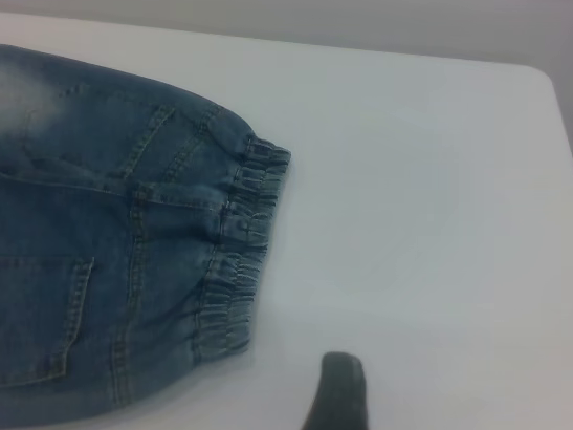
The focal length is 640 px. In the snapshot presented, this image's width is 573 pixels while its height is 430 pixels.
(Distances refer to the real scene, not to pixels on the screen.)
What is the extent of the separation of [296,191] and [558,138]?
0.283 m

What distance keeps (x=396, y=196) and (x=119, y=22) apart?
1.502 feet

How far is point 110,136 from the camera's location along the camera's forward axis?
1.920 feet

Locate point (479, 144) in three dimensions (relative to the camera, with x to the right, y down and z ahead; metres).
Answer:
(0.196, -0.072, 0.653)

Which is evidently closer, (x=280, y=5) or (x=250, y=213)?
(x=250, y=213)

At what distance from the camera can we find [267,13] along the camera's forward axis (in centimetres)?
81.3

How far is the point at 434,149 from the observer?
25.34 inches

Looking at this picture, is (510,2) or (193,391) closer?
(193,391)

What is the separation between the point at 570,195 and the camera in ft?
2.008

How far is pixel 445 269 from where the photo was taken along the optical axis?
1.797ft

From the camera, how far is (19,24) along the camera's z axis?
749 millimetres

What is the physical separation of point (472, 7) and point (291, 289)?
46.6 cm

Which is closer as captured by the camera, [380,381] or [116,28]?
[380,381]

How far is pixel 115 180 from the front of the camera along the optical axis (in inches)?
21.58

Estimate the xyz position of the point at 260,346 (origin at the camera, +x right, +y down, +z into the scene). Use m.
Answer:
(-0.020, 0.102, 0.491)

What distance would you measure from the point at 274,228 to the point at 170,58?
27.1 cm

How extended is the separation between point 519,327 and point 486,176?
16.7cm

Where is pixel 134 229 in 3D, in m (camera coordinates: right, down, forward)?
(-0.124, 0.012, 0.523)

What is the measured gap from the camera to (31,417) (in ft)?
1.437

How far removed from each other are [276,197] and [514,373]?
0.249 meters

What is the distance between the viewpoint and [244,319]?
499 mm
